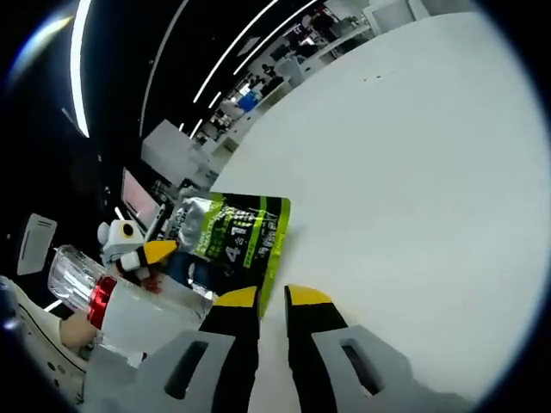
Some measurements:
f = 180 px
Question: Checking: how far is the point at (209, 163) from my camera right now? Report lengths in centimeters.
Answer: 361.2

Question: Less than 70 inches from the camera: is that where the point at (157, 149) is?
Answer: no

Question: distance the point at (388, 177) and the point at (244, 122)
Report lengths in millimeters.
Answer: 2746

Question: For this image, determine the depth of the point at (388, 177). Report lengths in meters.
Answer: 0.126

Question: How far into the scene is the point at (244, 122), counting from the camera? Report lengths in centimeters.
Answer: 251.6

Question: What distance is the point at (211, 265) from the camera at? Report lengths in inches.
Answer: 7.0

